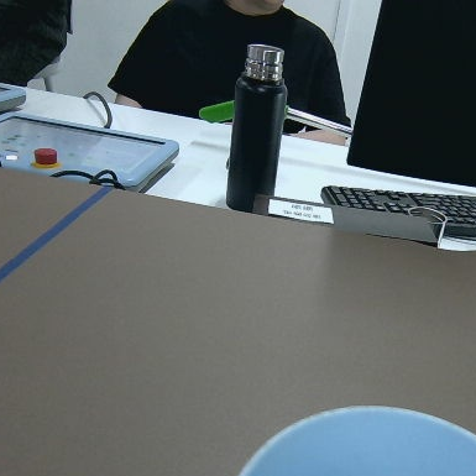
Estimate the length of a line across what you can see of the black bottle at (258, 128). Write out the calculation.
Real size ≈ 6.8 cm
Edge pixels: (232, 126), (281, 131)
Apparent size = sqrt((281 - 232)^2 + (131 - 126)^2) = 49 px
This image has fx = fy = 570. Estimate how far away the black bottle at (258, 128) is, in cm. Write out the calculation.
Depth = focal length * real size / apparent size = 570 * 6.8 / 49 = 79.1 cm
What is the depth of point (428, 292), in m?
0.503
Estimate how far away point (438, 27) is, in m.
0.593
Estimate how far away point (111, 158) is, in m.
0.852
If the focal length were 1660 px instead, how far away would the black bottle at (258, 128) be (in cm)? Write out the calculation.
Depth = focal length * real size / apparent size = 1660 * 6.8 / 49 = 230.4 cm
